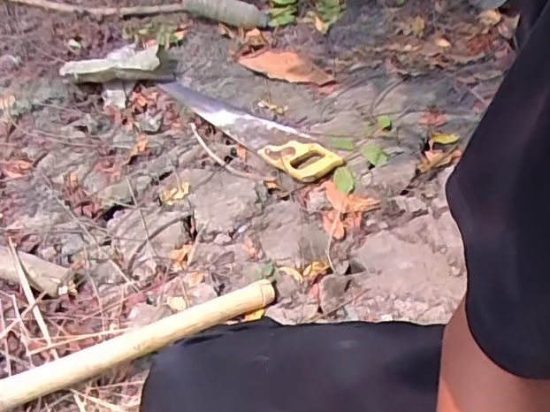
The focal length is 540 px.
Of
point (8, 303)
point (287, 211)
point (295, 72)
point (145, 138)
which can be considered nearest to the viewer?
point (8, 303)

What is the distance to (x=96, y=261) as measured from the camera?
0.929 meters

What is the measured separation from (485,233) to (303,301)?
60.1cm

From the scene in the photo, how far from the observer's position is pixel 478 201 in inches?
11.76

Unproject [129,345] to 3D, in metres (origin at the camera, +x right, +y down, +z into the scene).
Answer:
(-0.202, 0.194, 0.757)

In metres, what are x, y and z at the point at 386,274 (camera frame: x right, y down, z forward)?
(0.189, 0.116, 0.919)

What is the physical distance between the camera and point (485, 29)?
143.4cm

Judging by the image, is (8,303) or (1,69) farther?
(1,69)

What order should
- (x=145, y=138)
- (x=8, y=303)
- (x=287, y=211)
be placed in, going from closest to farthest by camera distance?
(x=8, y=303), (x=287, y=211), (x=145, y=138)

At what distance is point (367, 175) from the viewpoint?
1.075 m

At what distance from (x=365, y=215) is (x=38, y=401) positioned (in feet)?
2.032

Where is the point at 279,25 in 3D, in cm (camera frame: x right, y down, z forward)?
(1.4, -50.2, 151.3)

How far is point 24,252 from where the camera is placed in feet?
2.970

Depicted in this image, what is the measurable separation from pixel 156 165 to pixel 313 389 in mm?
829

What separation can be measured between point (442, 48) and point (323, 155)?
1.845 feet

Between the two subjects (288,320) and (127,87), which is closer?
(288,320)

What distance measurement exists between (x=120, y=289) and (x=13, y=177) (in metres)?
0.390

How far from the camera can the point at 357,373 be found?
38.7 centimetres

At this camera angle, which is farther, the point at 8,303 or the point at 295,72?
the point at 295,72

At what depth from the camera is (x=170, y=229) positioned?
38.73 inches

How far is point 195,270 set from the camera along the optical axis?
3.028 feet

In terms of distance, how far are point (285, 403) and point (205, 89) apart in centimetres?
106.4

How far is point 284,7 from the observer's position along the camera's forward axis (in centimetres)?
156.8
